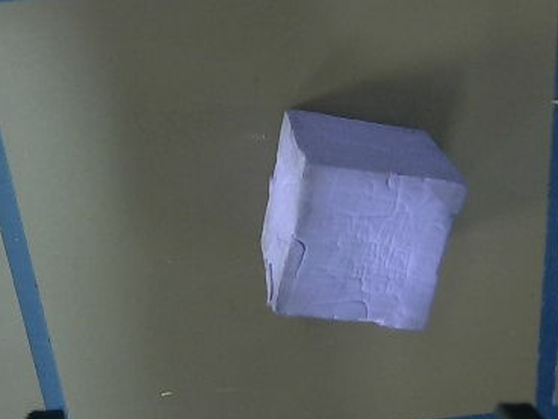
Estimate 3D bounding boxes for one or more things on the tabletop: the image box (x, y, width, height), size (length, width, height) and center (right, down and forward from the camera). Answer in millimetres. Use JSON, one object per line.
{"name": "purple cube", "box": [262, 110, 204, 220], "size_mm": [62, 60, 61], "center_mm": [27, 0, 279]}

